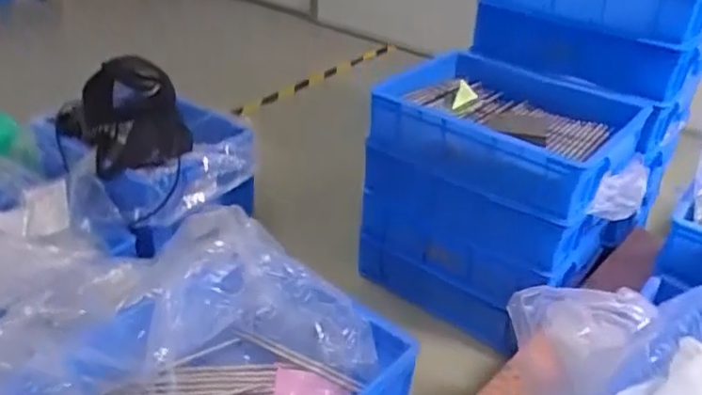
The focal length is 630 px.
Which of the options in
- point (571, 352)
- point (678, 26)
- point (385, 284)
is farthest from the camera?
point (385, 284)

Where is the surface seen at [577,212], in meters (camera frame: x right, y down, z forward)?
(0.344, 0.022, 0.956)

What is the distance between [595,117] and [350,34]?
1751mm

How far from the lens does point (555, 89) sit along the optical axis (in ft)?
3.764

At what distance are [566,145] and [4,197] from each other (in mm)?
1178

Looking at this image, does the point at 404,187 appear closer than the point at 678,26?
No

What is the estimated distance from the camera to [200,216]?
2.867 ft

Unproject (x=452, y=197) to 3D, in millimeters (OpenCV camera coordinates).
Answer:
(181, 1, 1123)

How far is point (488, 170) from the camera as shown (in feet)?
3.423

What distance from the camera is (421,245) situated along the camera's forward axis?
47.09 inches

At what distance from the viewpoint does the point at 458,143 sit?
41.68 inches

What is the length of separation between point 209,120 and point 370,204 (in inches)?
21.19

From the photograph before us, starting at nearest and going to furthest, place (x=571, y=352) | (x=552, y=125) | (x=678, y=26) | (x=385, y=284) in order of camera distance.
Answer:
(x=571, y=352)
(x=678, y=26)
(x=552, y=125)
(x=385, y=284)

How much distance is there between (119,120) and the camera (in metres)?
1.387

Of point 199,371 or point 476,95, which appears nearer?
point 199,371

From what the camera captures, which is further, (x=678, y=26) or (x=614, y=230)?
(x=614, y=230)

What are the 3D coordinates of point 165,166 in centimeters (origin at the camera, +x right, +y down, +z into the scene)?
(-37.6, -6.2, 127.2)

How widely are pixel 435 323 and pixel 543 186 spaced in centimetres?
40.3

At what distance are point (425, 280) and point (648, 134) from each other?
47.5 centimetres

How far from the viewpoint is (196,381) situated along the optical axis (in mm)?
776

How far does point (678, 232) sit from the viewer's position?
3.188 feet

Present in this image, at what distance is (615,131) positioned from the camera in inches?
39.62

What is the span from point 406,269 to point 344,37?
1.816 metres
